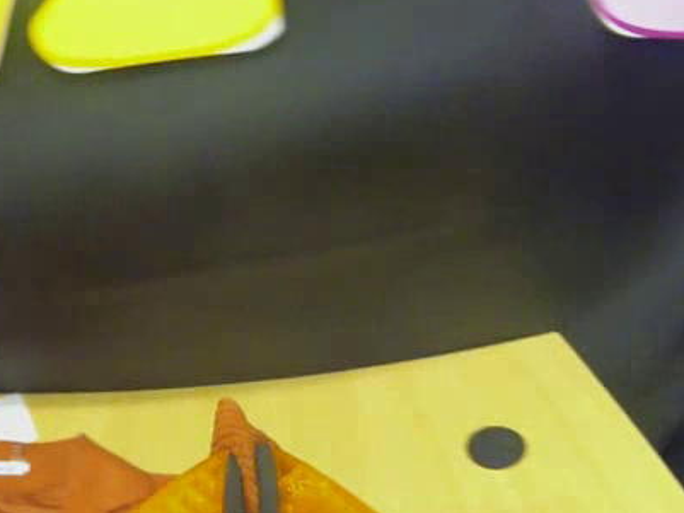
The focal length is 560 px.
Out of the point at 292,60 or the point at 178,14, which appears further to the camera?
the point at 292,60

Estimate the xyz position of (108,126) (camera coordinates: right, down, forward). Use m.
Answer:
(-0.143, -0.091, 0.307)

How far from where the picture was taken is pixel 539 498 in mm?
404

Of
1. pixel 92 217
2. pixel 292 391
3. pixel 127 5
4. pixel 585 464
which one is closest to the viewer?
pixel 127 5

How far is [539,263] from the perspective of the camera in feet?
1.64

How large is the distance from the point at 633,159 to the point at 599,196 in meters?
0.05

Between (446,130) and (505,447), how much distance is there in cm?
32.0

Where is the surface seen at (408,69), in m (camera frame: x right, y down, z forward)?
(0.046, -0.135, 0.333)

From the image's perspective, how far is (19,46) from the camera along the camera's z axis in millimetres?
265

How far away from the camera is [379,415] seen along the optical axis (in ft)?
1.65

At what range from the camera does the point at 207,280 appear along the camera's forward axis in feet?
1.35

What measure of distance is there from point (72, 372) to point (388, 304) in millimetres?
310

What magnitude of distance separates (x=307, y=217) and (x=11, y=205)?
210 millimetres

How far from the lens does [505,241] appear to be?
18.26 inches

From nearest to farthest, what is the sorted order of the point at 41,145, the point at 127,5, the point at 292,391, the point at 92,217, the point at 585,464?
the point at 127,5
the point at 41,145
the point at 92,217
the point at 585,464
the point at 292,391

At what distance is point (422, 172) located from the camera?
0.39m

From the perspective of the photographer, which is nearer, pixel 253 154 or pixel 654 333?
pixel 253 154

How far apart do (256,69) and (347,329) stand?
0.29m

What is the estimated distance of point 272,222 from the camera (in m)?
0.39

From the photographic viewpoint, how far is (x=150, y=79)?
0.30 meters

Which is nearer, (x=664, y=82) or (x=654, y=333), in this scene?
(x=664, y=82)

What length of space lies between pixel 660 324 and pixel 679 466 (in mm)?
350

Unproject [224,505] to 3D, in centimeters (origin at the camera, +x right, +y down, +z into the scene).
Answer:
(-2.4, 6.3, 10.8)
